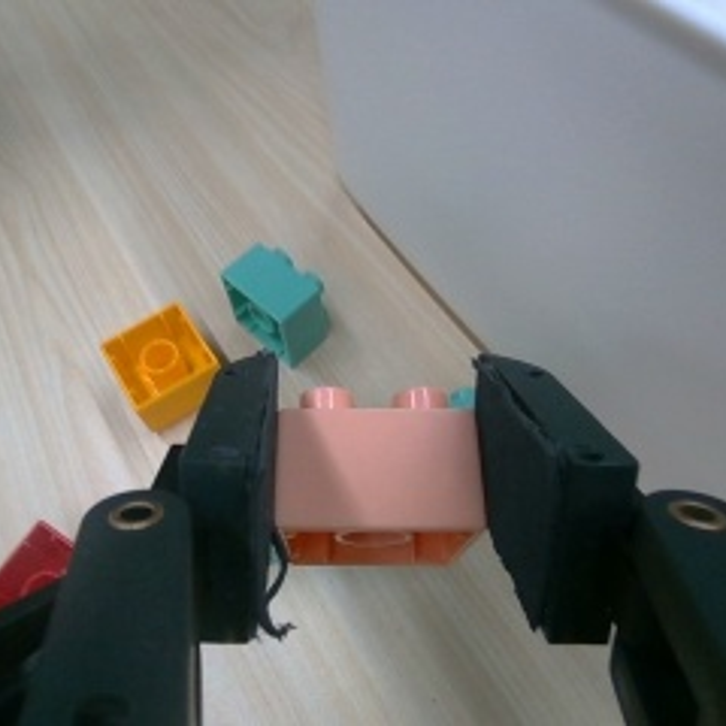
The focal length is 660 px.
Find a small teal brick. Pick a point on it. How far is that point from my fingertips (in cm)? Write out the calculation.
Where the fingertips would meet: at (371, 400), depth ≈ 11.2 cm
Small teal brick: at (273, 294), depth ≈ 22.2 cm
Ahead = object depth − fingertip depth = 22.2 − 11.2 = 11.0 cm
Right of the fingertips ≈ -2.4 cm
Down from the fingertips ≈ -2.9 cm
Straight-line distance = √(ahead² + right² + down²) = √(11.0² + (-2.4)² + (-2.9)²) = 11.6 cm
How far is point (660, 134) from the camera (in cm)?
11.0
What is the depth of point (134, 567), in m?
0.061
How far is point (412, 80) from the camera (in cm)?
17.2
